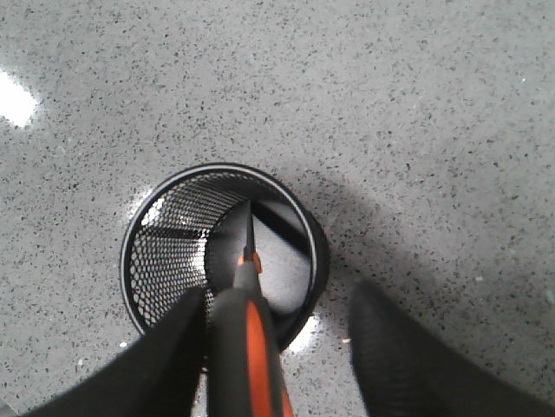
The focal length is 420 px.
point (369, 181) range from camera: 26.8 centimeters
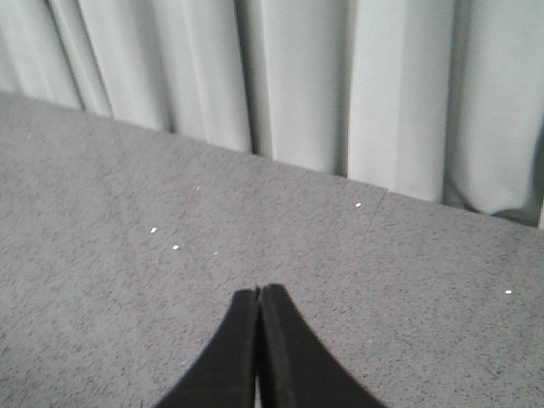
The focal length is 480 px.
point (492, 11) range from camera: 51.5 centimeters
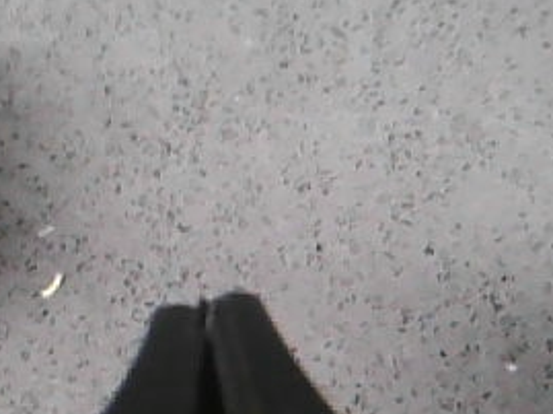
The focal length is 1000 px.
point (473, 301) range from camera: 28.0 centimeters
